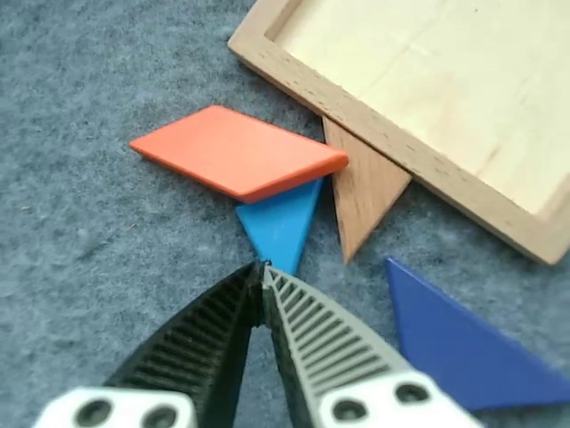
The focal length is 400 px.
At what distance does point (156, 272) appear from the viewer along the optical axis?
139 millimetres

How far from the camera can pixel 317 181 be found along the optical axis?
0.410 feet

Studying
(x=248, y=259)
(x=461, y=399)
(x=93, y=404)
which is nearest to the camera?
(x=93, y=404)

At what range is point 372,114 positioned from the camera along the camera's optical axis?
4.77 inches

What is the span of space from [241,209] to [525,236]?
0.083 meters

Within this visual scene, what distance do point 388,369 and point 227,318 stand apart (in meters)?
0.040

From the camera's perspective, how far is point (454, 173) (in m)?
0.117

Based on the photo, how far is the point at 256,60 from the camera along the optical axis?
0.423 ft

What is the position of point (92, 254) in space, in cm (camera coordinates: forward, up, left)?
(14.3, -1.5, 6.8)

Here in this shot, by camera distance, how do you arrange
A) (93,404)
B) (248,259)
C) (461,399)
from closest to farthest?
(93,404) < (461,399) < (248,259)

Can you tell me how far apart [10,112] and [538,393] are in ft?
0.648

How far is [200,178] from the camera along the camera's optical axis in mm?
123

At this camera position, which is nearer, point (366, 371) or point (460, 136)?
point (366, 371)

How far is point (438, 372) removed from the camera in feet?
0.373

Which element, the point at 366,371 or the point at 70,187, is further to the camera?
the point at 70,187

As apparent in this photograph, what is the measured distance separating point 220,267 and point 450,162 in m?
0.079

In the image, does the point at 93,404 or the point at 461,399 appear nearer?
the point at 93,404

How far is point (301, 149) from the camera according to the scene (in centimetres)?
11.6

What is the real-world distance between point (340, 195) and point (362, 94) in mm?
34

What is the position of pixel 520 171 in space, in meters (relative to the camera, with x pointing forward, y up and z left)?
(0.120, 0.012, -0.070)

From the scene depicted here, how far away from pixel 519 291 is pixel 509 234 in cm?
2.0

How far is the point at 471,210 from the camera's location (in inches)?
4.55

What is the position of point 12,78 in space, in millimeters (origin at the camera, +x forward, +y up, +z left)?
(152, 51, 103)
